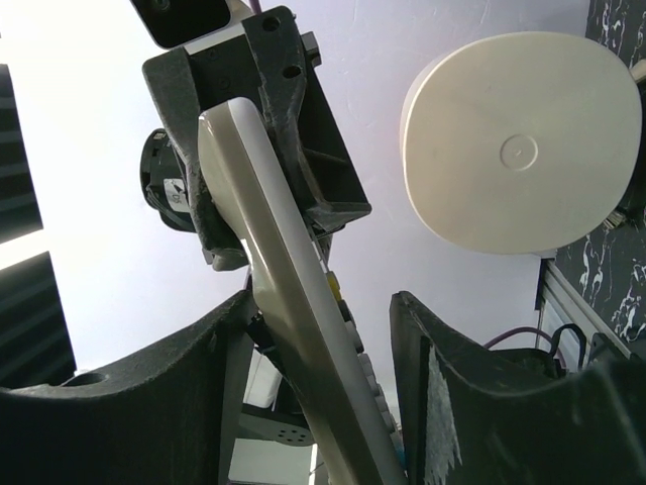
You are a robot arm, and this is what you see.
Between the surface at (377,460) and the surface at (10,22), the distance is 93.6 centimetres.
In this image, the depth of the surface at (389,246) is roughly 76.4 centimetres.
The depth of the surface at (273,300) is 11.5 centimetres.
Measured from the camera, the closer of the surface at (391,157) and the surface at (377,460) is the surface at (377,460).
The camera is separated from the surface at (266,174) by 11.3 centimetres.
The image puts the surface at (319,39) at a depth of 67.8 centimetres.
The estimated depth of the surface at (10,22) from the camera is 75.4 centimetres.
